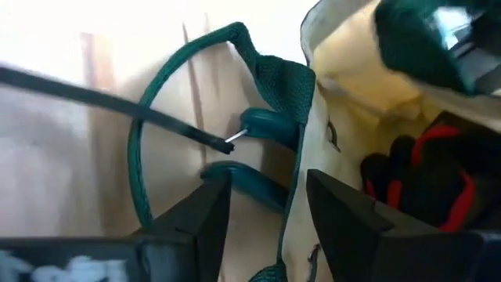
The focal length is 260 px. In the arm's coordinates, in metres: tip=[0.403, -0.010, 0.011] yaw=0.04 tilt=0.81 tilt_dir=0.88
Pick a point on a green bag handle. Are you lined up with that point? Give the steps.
Green bag handle: pixel (284, 78)
Going straight down, the gripper lands at: (252, 183)
Offset right in the image ~ 0.005 m
Offset up in the image ~ 0.049 m
Image right, in the arm's axes = (cos(yaw), sin(yaw)) = (cos(0.04), sin(0.04)) = (0.999, 0.040)
Image up, in the arm's axes = (-sin(yaw), cos(yaw)) = (-0.040, 0.999)
Move = offset right * image right + offset up * image up = 0.005 * (0.999, 0.040) + 0.049 * (-0.040, 0.999) = (0.003, 0.049) m
New position = tip + move = (0.403, -0.010) + (0.003, 0.049) = (0.406, 0.039) m
Length of the move = sqrt(0.003**2 + 0.049**2) = 0.049 m
Lined up (within 0.02 m)? 0.049 >= 0.02, so no
